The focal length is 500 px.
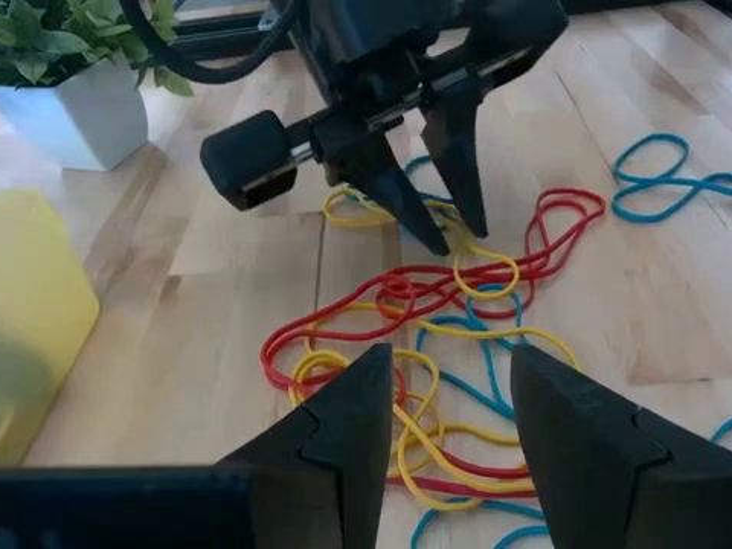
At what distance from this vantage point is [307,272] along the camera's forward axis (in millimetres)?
267

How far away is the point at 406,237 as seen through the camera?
0.900 ft

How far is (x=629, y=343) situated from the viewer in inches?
7.97

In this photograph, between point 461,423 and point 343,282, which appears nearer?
point 461,423

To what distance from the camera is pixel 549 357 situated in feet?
0.31

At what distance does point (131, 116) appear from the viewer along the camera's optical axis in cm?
38.0

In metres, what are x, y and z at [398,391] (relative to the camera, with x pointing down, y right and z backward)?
(0.048, 0.014, -0.201)

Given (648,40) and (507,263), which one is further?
(648,40)

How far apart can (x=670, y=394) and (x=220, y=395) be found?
0.18 metres

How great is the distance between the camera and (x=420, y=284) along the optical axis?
9.61 inches

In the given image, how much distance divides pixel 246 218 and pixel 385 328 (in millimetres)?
131

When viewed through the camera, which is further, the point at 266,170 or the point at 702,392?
the point at 266,170

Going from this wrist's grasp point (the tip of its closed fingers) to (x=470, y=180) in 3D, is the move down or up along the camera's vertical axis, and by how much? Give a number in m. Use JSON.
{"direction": "up", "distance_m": 0.067}

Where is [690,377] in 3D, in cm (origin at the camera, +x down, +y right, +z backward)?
(4.1, 13.0, -18.7)

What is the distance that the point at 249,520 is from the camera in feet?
0.12

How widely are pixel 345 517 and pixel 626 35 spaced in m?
0.49

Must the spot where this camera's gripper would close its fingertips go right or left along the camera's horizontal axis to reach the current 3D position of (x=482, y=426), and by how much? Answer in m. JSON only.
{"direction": "right", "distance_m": 0.026}

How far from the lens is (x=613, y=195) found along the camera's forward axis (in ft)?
0.88

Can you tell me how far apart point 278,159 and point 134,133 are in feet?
0.73

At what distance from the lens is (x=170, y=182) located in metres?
0.35

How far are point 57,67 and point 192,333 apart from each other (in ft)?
0.65

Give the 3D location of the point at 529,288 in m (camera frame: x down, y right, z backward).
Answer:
(0.007, 0.079, -0.232)

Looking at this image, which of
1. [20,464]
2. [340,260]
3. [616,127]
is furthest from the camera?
[616,127]

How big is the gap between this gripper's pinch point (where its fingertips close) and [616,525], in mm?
51

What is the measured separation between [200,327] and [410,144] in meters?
0.19

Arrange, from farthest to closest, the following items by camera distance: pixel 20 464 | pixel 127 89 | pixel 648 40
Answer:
pixel 648 40 → pixel 127 89 → pixel 20 464

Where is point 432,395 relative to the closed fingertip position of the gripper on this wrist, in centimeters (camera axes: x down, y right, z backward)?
(2.9, 0.7, -9.0)
